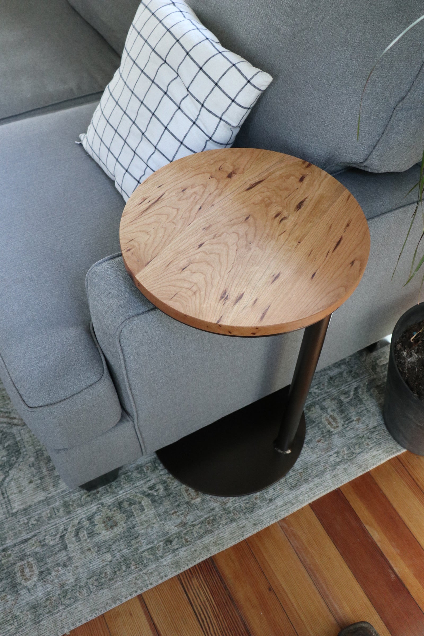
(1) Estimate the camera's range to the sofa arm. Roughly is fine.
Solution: 1.3 metres.
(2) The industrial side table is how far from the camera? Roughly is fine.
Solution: 1.1 metres.
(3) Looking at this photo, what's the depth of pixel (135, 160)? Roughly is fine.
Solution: 1.5 metres.
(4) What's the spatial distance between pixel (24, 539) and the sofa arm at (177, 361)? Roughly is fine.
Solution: 0.6 metres.
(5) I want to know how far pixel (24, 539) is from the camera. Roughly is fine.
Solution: 1.5 metres.
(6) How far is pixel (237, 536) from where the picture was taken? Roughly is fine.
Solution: 1.5 metres.
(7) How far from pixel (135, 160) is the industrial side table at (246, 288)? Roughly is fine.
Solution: 0.6 metres.
